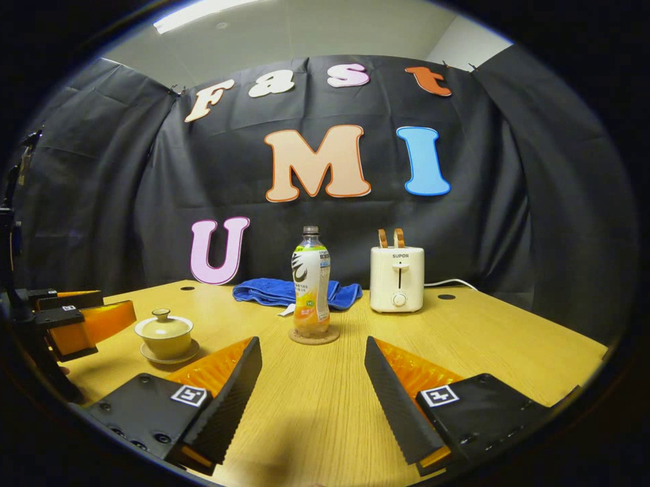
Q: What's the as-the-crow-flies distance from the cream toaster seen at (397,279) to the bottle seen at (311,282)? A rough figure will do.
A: 0.22 metres
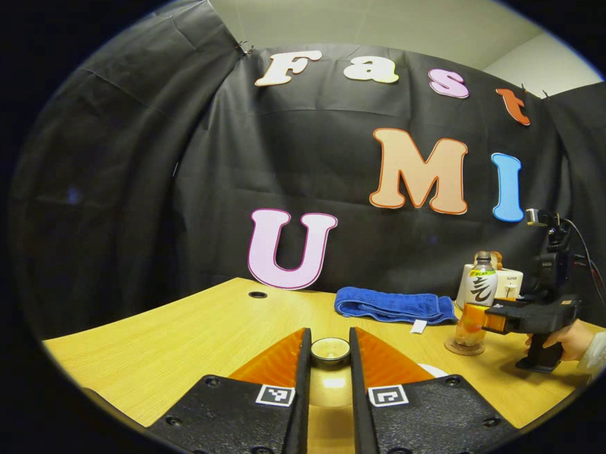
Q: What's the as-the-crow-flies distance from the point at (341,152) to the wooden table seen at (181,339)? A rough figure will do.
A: 0.81 metres
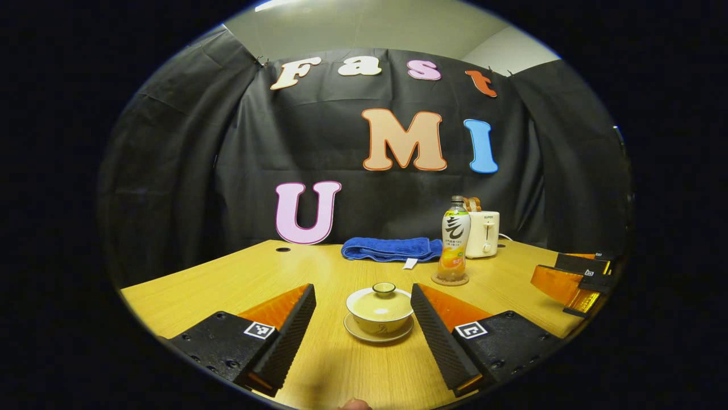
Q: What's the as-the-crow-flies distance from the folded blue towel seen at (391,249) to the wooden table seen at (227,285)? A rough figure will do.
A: 0.48 metres
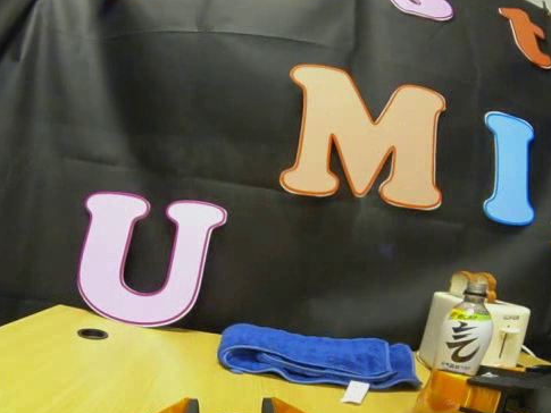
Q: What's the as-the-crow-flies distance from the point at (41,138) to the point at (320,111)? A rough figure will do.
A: 0.67 metres
